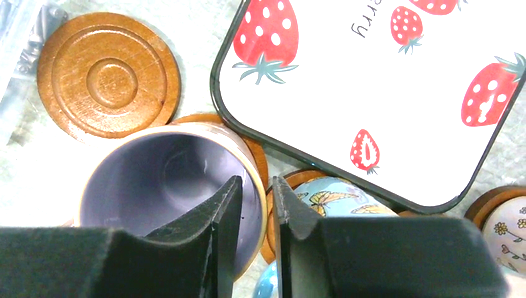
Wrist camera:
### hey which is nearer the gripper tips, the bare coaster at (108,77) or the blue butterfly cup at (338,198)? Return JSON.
{"result": "blue butterfly cup"}

